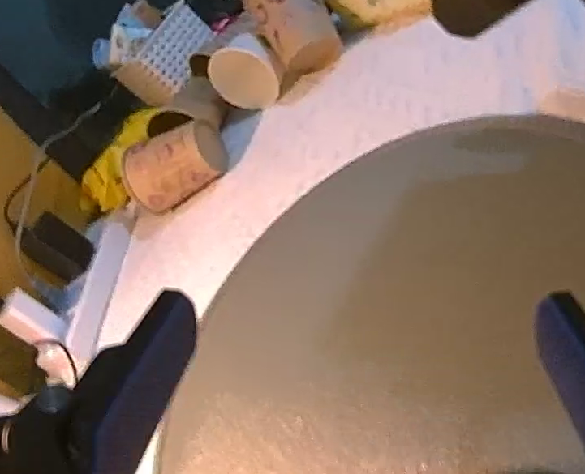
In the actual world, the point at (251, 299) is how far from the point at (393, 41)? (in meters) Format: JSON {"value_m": 0.235}
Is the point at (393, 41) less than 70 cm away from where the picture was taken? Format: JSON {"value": true}
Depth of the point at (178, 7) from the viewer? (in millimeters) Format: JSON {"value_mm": 516}
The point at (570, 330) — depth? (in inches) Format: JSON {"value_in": 3.6}
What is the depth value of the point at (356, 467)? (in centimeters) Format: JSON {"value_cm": 19.6}
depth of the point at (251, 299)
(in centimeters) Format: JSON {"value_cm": 31.1}
